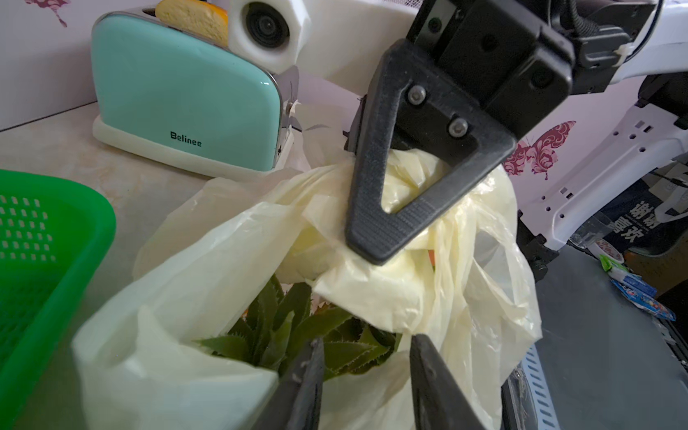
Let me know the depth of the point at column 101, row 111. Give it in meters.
0.417 meters.
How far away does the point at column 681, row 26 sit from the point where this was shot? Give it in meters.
0.188 meters.
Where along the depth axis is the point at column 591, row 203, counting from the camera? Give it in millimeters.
331 millimeters.
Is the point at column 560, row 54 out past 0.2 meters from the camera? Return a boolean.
False
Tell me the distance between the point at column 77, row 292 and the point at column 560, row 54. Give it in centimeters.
32.9 centimeters.
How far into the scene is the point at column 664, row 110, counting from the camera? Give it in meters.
0.272 meters.
